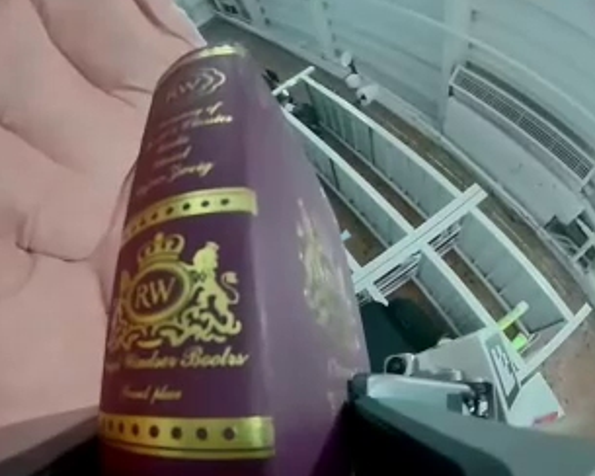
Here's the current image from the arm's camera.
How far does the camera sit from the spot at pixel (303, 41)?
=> about 4.054m
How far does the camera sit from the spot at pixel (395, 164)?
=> about 2.430m
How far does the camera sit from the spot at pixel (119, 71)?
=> about 0.386m
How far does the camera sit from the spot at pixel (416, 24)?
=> about 2.410m
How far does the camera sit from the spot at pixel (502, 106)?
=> about 1.987m
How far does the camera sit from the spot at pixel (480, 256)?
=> about 2.067m
